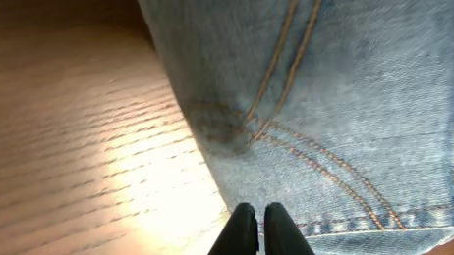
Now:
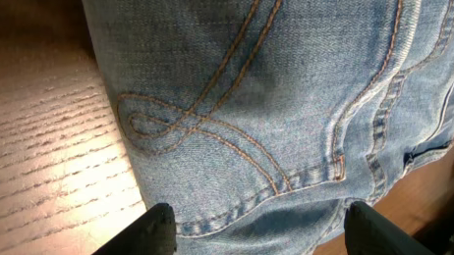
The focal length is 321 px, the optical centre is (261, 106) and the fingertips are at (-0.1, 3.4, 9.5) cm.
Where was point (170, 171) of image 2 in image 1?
[242, 173]
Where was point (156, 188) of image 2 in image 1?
[233, 189]
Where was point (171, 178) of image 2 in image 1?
[244, 179]
